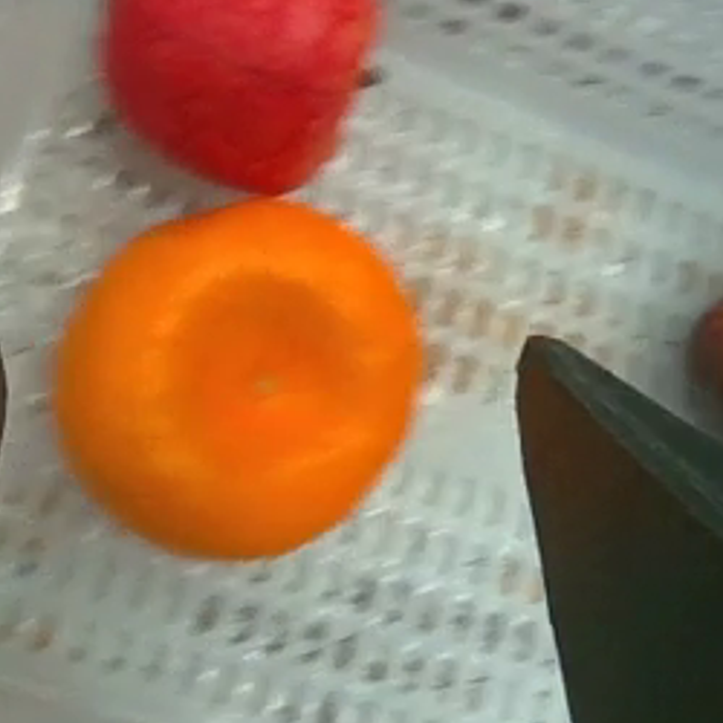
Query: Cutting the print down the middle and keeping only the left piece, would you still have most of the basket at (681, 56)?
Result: no
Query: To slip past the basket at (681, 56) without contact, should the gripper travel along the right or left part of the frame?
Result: left
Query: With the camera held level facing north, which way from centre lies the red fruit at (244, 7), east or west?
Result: west
